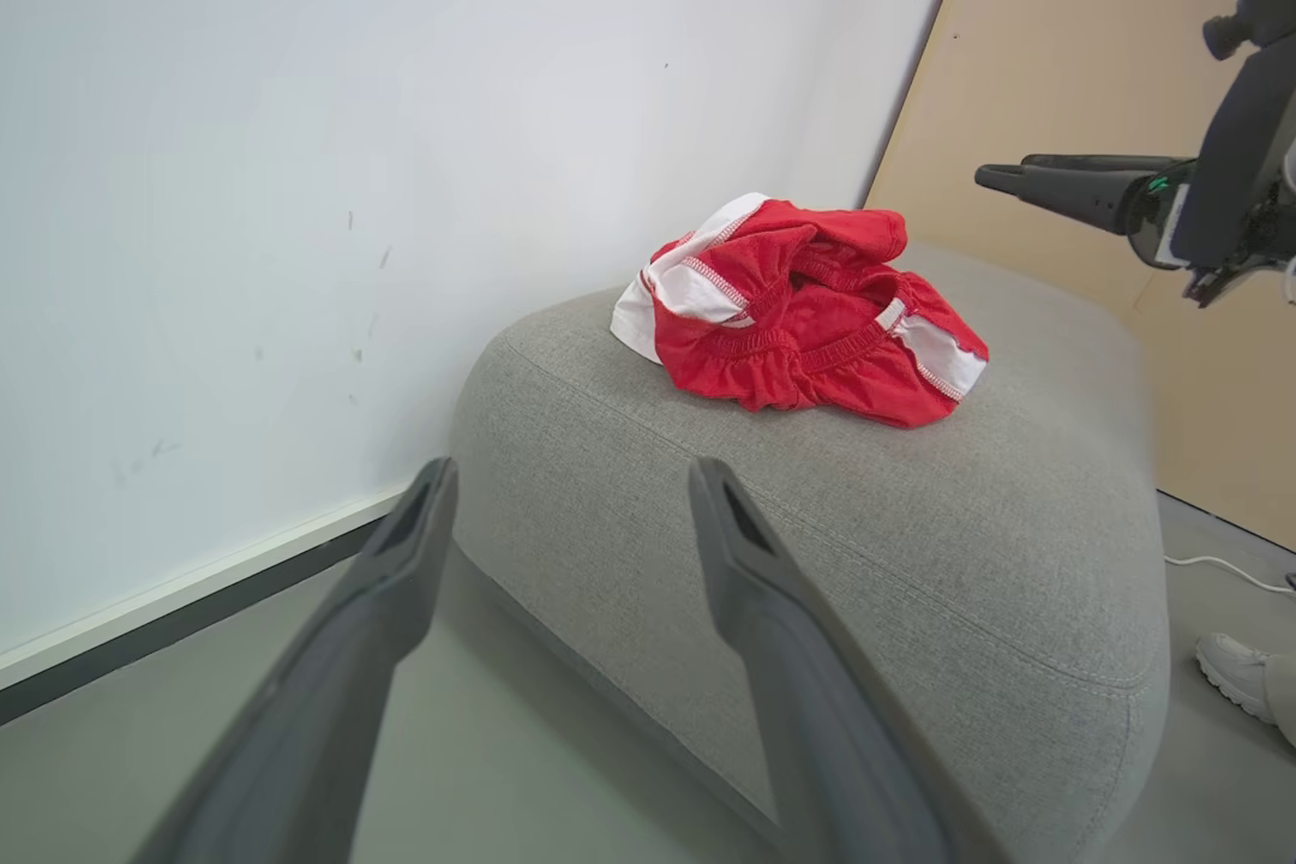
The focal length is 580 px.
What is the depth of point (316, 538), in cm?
61.4
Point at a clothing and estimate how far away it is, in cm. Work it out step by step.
Pixel: (773, 310)
Edge pixels: (630, 285), (971, 330)
Span in the image = sqrt((971 - 630)^2 + (330 - 285)^2) = 344 px
Actual span: about 25.3 cm
Distance from the camera = focal length * actual span / span in the image = 580 * 25.3 / 344 = 42.7 cm
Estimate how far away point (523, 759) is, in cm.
52.6
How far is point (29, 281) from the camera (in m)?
0.346
